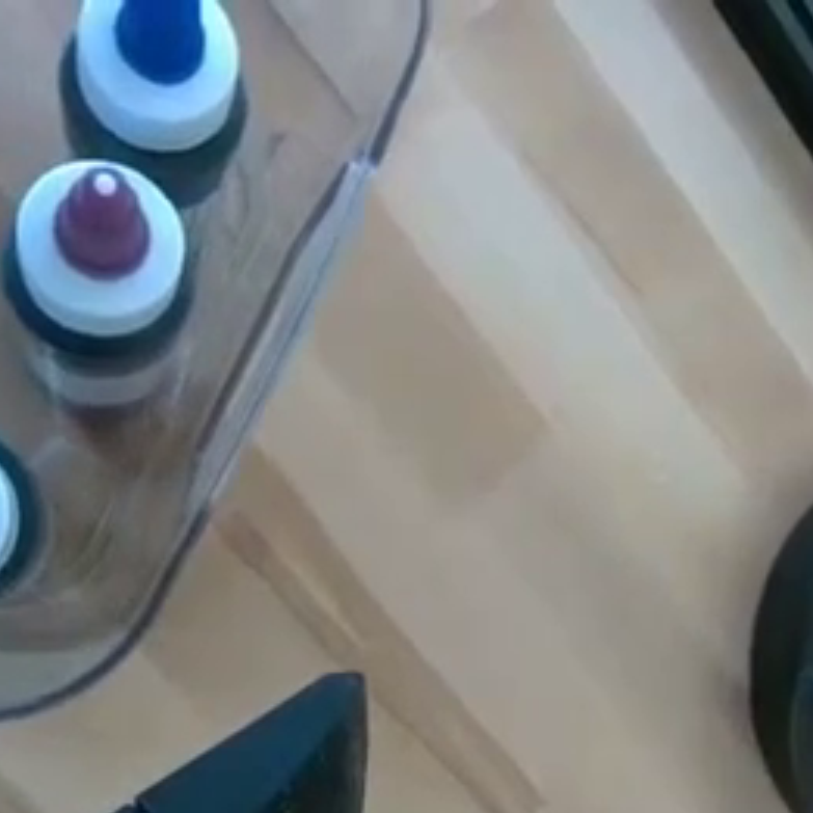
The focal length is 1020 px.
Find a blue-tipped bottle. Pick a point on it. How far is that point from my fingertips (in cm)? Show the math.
Where the fingertips would meet: at (607, 730), depth ≈ 10.9 cm
Blue-tipped bottle: at (151, 73), depth ≈ 17.7 cm
Forward = object depth − fingertip depth = 17.7 − 10.9 = 6.8 cm
Right of the fingertips ≈ -7.3 cm
Down from the fingertips ≈ -10.4 cm
Straight-line distance = √(forward² + right² + down²) = √(6.8² + (-7.3)² + (-10.4)²) = 14.4 cm
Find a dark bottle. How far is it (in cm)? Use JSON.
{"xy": [95, 260], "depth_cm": 17.1}
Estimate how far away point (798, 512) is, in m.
0.35
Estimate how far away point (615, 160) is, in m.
0.32
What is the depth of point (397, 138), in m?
0.29
